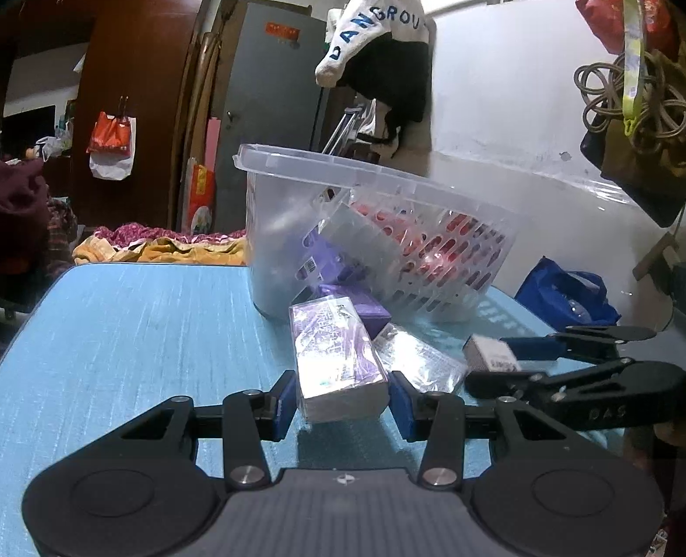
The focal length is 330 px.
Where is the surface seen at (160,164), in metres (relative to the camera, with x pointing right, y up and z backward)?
(-1.220, 0.792, -1.862)

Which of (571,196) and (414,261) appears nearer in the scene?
(414,261)

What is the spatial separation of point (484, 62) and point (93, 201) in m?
2.379

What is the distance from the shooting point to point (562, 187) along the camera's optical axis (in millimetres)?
705

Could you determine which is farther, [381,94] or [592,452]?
[381,94]

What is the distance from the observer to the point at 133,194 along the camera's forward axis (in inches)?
72.78

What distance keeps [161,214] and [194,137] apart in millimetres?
658

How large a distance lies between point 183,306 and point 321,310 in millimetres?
137

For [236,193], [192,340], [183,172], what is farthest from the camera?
[236,193]

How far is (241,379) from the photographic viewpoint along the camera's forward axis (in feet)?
0.617

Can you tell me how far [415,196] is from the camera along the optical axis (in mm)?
226

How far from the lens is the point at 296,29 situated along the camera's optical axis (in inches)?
79.74

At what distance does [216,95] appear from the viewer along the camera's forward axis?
2136 mm

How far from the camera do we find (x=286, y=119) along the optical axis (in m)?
2.376

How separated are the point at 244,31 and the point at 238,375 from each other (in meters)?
2.706

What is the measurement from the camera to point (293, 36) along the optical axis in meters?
2.051

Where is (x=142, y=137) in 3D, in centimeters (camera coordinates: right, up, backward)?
(-132.1, 96.9, -172.8)

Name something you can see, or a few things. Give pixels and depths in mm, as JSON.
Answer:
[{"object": "blue table", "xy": [137, 326], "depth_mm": 207}, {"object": "purple tissue pack", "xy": [336, 353], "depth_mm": 153}, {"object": "blue bag", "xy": [566, 296], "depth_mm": 663}]
